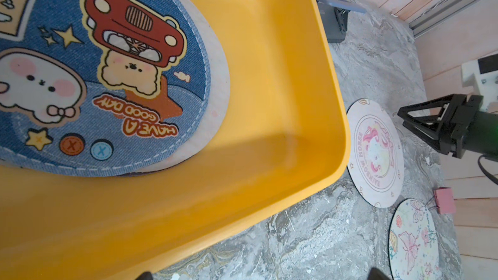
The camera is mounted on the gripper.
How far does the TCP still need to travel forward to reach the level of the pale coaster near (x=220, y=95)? Looks like 6.3 inches.
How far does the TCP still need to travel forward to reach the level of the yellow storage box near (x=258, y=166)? Looks like 5.6 inches.
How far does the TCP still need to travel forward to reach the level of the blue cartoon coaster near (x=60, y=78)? Looks like 3.6 inches.
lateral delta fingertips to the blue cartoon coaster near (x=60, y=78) Estimate: 5.5 inches to the left.
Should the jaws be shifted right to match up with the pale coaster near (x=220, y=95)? no
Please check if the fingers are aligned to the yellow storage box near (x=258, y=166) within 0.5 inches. no
